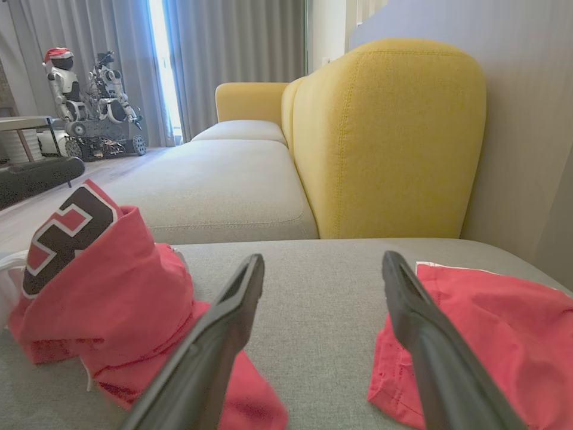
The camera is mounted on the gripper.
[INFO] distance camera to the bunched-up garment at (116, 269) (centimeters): 20.0
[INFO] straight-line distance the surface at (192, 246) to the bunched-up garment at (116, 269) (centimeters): 26.1
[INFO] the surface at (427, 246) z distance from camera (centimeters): 44.7
